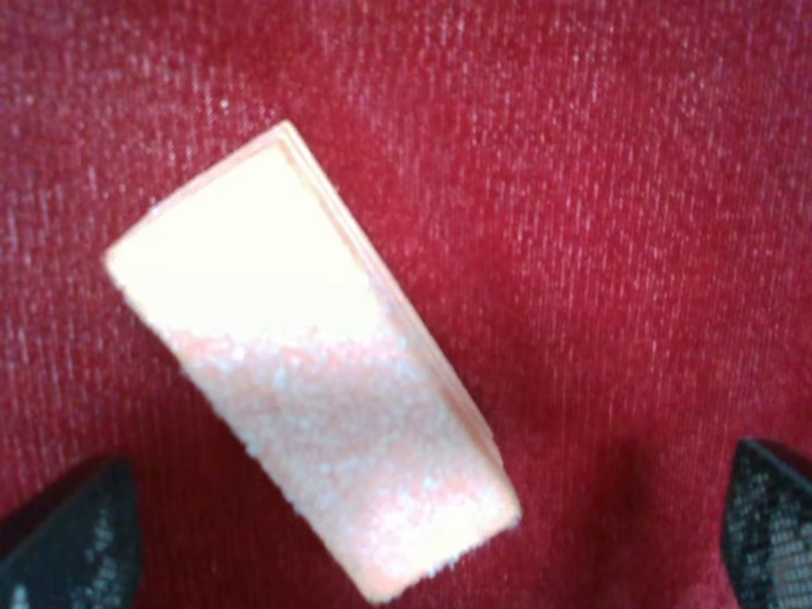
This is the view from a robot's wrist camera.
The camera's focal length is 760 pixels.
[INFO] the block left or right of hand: left
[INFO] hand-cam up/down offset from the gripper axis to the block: 0.04 meters up
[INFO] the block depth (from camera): 0.10 meters
